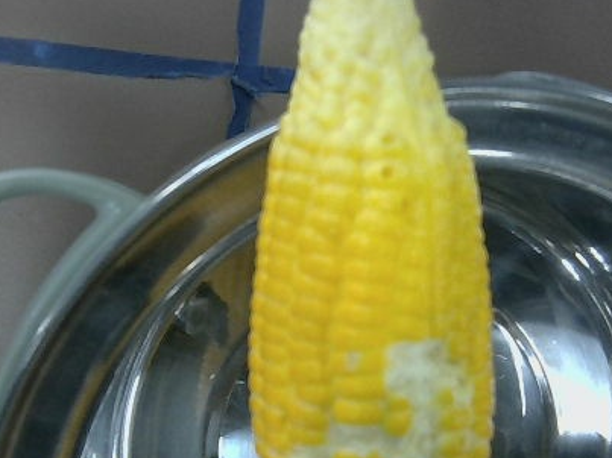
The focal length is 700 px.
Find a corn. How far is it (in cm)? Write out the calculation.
Pixel: (371, 358)
Endpoints: (253, 296), (488, 292)
Size in pixels = √((488 − 253)² + (296 − 292)²) = 235 px
Actual size ≈ 4.6 cm
Distance = focal length × actual size ÷ size in pixels = 700 × 4.6 ÷ 235 = 13.7 cm
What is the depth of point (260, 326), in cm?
13.9
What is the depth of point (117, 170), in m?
0.26
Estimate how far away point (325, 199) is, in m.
0.13
